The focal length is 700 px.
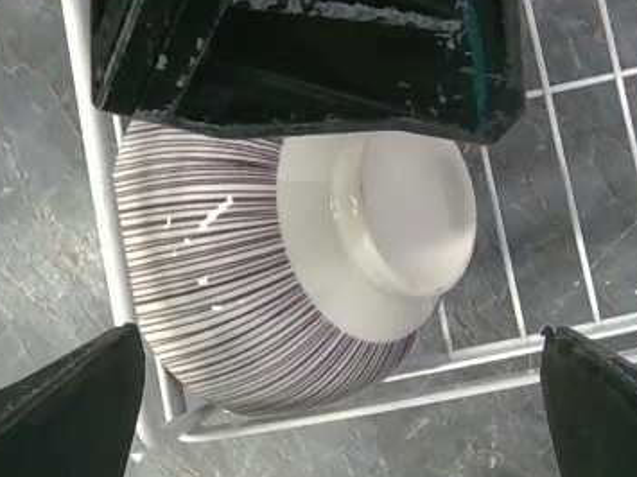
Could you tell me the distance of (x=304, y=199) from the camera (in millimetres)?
169

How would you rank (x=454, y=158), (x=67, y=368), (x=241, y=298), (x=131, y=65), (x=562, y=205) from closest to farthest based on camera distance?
(x=131, y=65)
(x=67, y=368)
(x=241, y=298)
(x=454, y=158)
(x=562, y=205)

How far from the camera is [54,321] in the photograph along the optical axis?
305 mm

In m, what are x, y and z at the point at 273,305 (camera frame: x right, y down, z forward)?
(-0.011, 0.016, 0.169)

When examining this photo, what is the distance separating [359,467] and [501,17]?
213 mm

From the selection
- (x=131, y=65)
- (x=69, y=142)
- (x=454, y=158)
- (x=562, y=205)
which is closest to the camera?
(x=131, y=65)

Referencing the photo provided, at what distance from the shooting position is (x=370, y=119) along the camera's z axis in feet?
0.417

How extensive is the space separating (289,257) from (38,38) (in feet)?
0.693

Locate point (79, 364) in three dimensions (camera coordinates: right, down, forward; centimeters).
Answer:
(-4.0, 2.1, 11.8)

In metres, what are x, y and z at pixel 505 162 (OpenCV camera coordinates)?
(0.078, -0.032, 0.291)

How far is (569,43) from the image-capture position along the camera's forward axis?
292 mm

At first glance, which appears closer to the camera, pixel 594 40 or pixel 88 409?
pixel 88 409

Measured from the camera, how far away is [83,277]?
1.003 ft

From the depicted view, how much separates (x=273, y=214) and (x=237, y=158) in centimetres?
1.6

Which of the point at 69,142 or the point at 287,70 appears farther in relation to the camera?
the point at 69,142

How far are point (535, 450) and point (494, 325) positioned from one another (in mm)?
54

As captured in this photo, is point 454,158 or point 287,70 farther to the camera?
point 454,158

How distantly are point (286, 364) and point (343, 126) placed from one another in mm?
73

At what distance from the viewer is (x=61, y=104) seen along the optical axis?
1.029ft

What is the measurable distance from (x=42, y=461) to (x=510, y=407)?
0.722 feet

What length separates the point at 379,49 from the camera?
0.392 ft

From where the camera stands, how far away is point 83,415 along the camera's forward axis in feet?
0.379

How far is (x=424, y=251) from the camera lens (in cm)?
17.8
